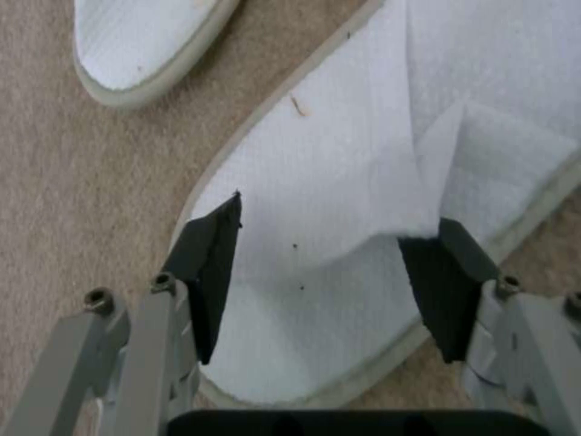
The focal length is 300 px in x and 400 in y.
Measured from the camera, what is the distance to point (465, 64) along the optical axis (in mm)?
114

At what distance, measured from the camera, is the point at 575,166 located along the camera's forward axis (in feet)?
0.34

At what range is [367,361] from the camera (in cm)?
12.2

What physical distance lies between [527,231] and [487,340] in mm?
50

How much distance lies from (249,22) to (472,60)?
4.11 inches

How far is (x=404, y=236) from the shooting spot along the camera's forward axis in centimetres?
10.4

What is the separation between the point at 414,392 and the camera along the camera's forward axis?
0.12m

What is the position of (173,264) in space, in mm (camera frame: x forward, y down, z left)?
(91, 11, 37)

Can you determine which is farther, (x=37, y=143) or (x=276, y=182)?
(x=37, y=143)

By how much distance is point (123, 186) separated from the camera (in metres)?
0.18

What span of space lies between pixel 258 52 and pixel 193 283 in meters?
0.10

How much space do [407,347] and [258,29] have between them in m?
0.13

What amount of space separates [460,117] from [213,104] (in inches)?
4.67

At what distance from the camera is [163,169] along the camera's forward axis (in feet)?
0.56

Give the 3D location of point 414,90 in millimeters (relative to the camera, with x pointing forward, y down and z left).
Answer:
(120, -40, -52)

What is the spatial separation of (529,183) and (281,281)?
0.10 m

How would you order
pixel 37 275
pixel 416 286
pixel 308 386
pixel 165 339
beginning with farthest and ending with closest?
1. pixel 37 275
2. pixel 308 386
3. pixel 416 286
4. pixel 165 339

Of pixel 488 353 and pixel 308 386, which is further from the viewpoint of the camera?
pixel 308 386

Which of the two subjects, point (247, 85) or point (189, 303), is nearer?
point (189, 303)

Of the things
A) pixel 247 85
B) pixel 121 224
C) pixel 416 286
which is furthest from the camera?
pixel 121 224

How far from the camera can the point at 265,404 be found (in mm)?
134

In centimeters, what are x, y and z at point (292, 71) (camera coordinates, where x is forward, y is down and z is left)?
(14.3, -5.4, -0.1)

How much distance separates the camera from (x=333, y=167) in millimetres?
132
